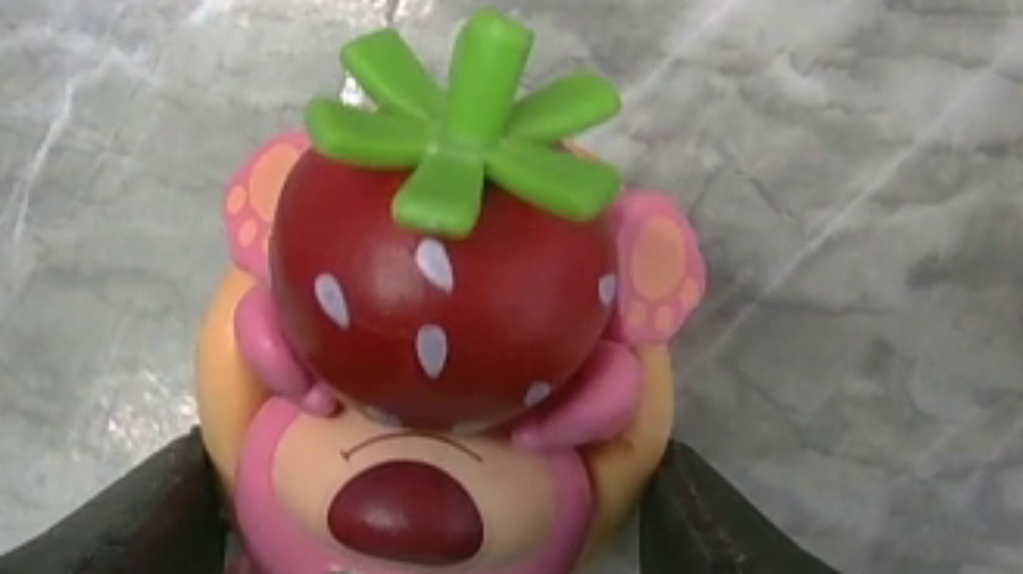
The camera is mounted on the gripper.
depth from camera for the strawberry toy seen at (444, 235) approximately 10.3 cm
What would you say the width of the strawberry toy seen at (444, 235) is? approximately 3.1 cm
